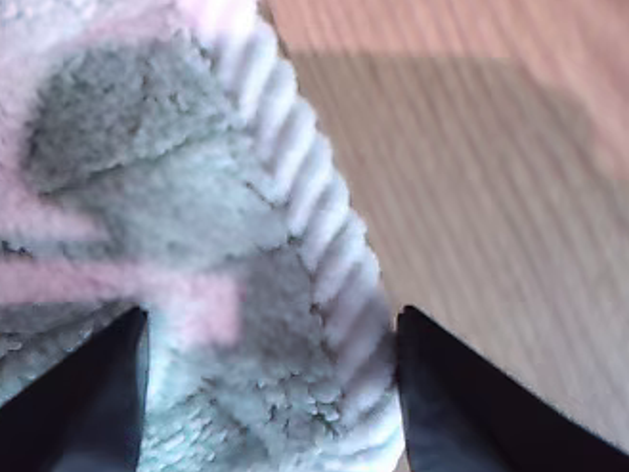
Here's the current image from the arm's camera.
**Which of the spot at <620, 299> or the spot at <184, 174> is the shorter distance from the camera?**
the spot at <184, 174>

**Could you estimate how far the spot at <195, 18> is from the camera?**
approx. 12.8 cm

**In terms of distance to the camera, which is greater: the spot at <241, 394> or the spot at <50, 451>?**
the spot at <241, 394>

